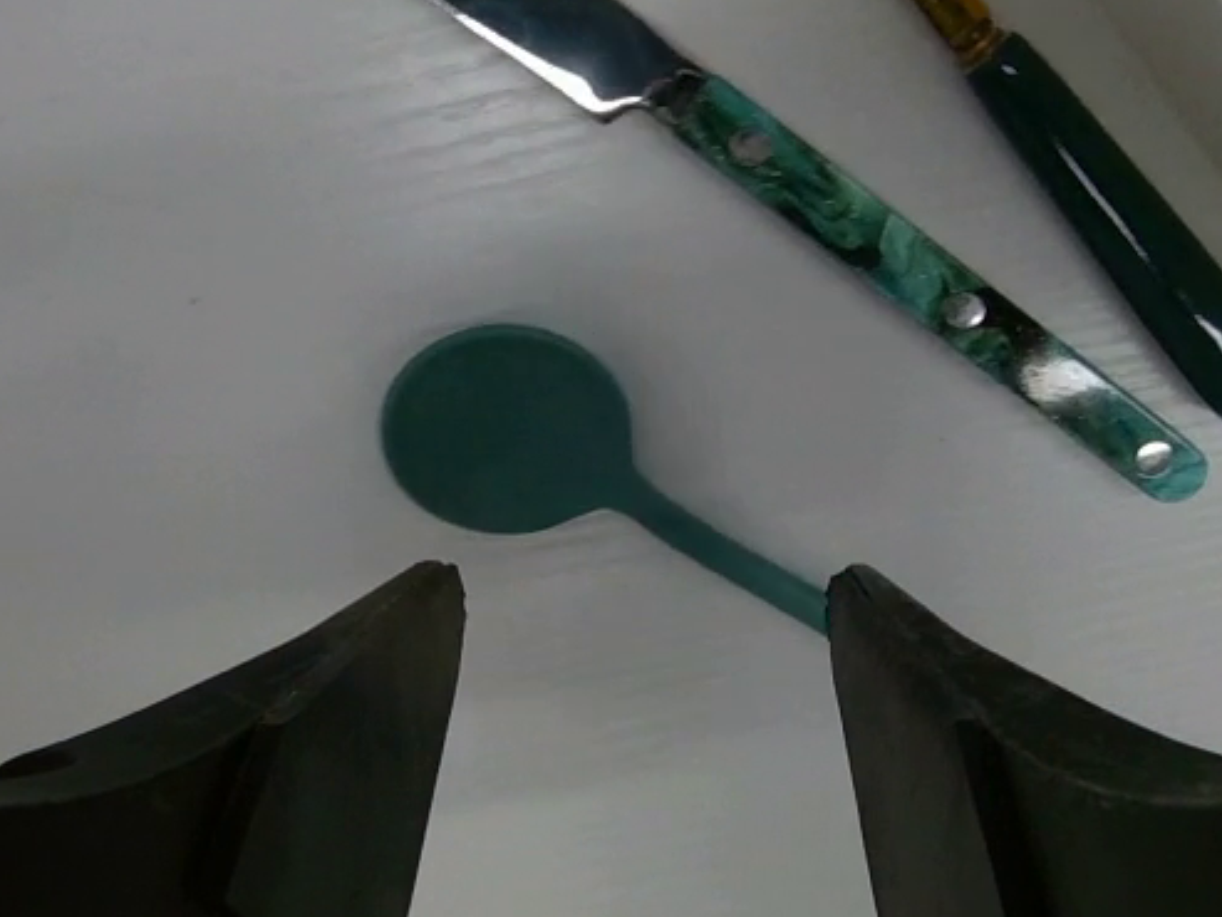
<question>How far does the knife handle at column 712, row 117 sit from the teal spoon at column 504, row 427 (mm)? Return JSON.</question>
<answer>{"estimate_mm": 64}</answer>
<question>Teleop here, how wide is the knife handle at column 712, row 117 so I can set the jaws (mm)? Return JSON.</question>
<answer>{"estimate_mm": 12}</answer>
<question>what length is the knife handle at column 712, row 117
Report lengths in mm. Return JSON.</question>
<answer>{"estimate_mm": 118}</answer>
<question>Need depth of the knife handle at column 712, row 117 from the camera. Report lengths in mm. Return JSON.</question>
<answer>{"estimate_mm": 158}</answer>
